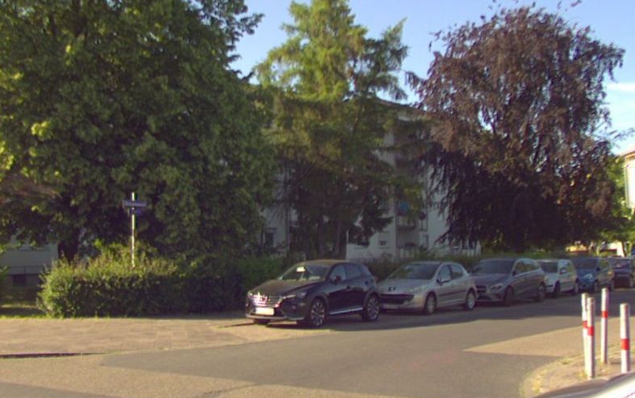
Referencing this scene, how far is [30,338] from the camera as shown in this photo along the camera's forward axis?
15.4m

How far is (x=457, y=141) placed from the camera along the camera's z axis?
63291 mm

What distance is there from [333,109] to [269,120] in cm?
551

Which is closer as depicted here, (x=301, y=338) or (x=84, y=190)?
(x=301, y=338)

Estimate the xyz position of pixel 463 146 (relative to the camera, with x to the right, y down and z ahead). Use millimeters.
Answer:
(10434, -3610, 61792)

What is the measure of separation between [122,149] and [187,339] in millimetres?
10729

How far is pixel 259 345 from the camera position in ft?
48.8

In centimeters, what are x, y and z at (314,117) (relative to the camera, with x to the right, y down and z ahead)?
(-22, -347, 3656)

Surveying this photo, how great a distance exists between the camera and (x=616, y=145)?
60.4 metres

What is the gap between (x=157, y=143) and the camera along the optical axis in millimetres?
22876

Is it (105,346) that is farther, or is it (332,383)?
(105,346)

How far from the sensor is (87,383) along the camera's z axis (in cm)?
966

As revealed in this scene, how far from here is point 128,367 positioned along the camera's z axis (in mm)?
11408

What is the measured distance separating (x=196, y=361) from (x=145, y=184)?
35.9 feet

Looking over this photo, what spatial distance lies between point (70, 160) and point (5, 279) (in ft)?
12.2

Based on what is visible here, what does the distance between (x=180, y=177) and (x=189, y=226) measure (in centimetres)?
141

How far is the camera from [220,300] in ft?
73.2

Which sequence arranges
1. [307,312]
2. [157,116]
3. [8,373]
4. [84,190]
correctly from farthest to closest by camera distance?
[157,116] > [84,190] > [307,312] > [8,373]

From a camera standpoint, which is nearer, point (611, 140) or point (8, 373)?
point (8, 373)

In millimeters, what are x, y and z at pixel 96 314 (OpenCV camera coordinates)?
(-5698, 2878, 20228)

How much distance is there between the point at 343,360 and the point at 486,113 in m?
56.0

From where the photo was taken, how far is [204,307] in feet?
71.7

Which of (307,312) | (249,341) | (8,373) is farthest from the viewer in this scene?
(307,312)
